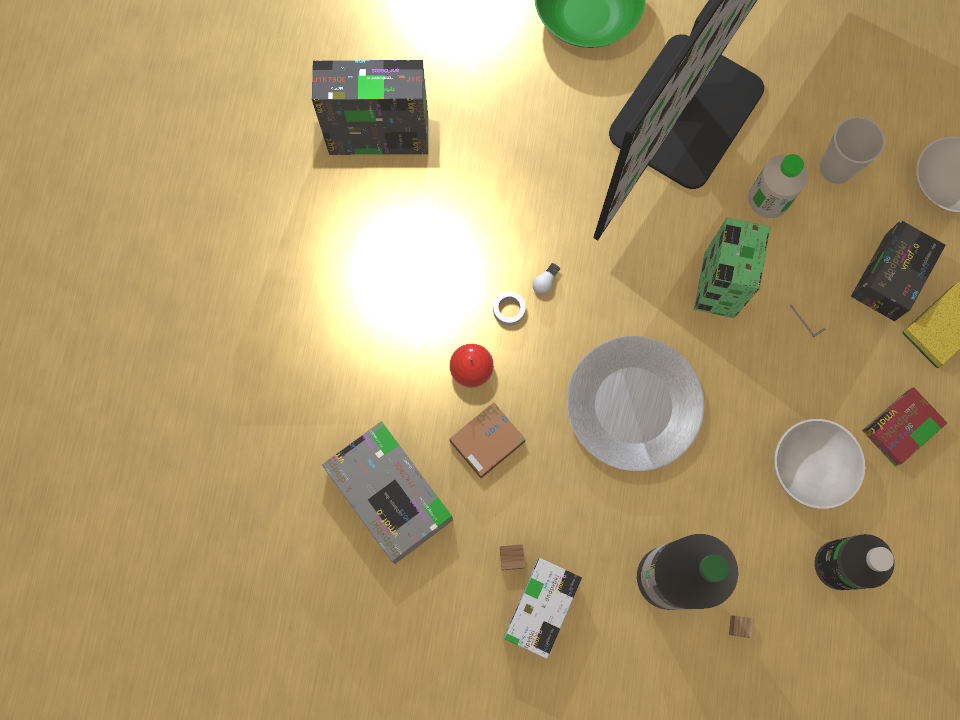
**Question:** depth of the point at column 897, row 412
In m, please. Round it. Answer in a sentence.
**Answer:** The estimated depth of the point at column 897, row 412 from the camera is 1.6 m.

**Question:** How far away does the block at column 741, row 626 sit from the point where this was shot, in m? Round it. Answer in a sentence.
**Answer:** The camera is separated from the block at column 741, row 626 by 1.5 m.

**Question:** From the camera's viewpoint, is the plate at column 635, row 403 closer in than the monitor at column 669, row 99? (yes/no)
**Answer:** no

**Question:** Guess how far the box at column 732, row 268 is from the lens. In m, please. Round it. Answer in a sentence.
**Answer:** Along the camera's viewing axis, the box at column 732, row 268 is 1.5 m out.

